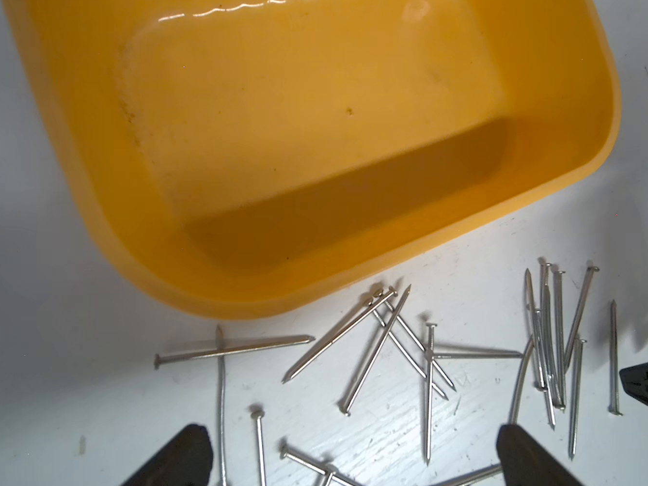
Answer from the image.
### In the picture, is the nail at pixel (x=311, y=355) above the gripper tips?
yes

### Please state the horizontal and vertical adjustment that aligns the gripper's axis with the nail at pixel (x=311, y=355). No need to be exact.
left by 24 mm / down by 34 mm

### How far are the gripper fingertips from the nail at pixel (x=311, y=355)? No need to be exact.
80 mm

